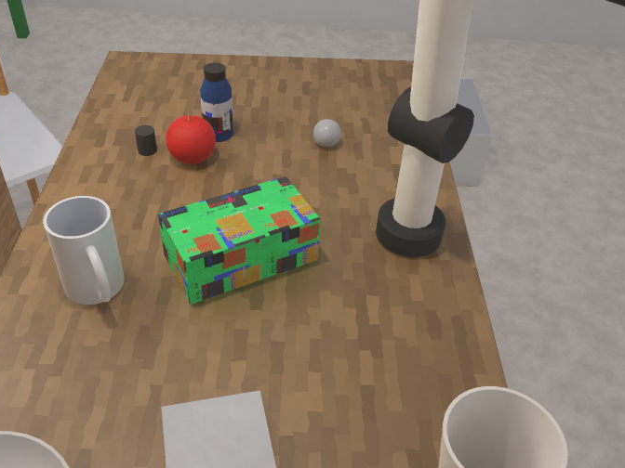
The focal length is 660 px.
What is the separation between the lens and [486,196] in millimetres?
2374

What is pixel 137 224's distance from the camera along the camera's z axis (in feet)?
2.684

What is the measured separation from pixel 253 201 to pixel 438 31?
0.280 m

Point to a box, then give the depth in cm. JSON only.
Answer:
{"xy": [239, 238], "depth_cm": 71.1}

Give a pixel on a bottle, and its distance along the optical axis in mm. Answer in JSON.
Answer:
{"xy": [217, 101], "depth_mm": 911}

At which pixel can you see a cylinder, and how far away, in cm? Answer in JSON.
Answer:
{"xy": [145, 140], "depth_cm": 90.6}

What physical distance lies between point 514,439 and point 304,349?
22.8cm

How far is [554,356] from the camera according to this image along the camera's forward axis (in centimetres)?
186.1

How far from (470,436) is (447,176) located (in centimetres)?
43.8

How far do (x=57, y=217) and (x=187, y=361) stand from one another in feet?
0.684

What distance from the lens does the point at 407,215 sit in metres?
0.774

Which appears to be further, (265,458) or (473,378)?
(473,378)

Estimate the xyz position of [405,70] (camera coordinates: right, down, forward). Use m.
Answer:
(0.160, -0.281, 1.137)

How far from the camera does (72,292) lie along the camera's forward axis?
710mm

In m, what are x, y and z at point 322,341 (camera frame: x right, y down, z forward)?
(0.010, 0.113, 0.697)

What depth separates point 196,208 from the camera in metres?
0.744

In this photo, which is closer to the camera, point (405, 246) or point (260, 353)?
point (260, 353)

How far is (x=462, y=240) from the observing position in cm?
82.4

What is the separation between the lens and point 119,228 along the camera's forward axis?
31.90 inches

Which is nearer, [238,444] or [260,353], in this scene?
[238,444]

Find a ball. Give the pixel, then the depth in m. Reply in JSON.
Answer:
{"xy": [326, 133], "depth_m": 0.930}
